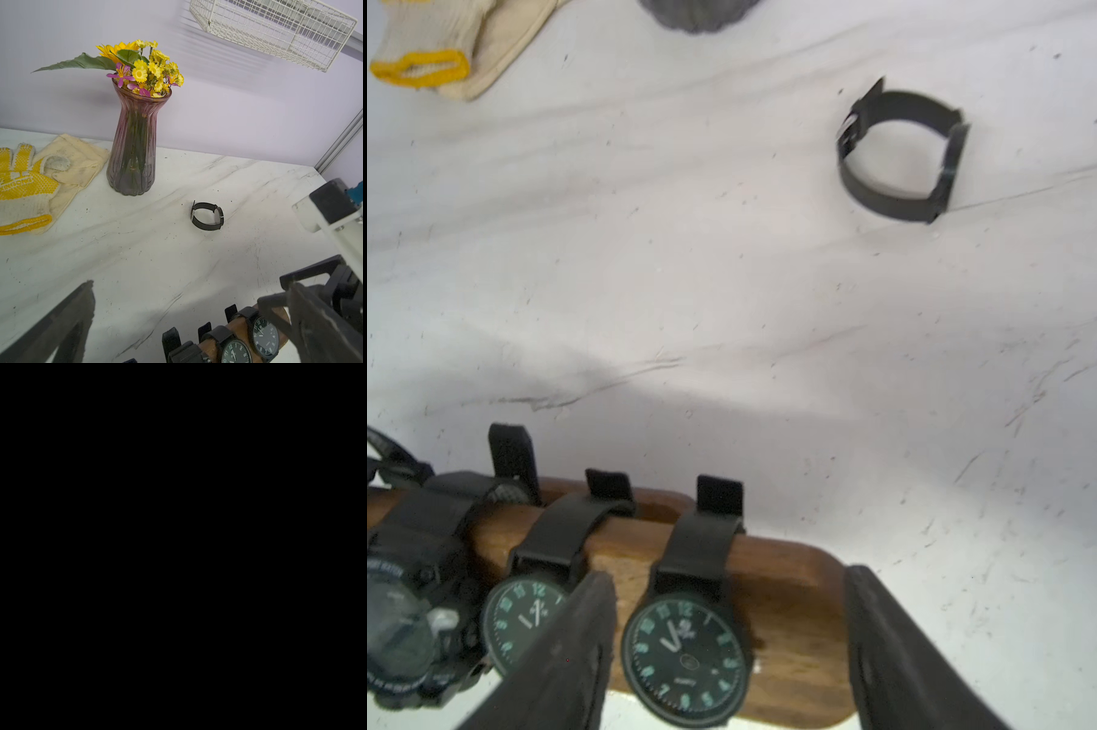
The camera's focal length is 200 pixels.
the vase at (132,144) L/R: Left
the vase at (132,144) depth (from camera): 379 millimetres
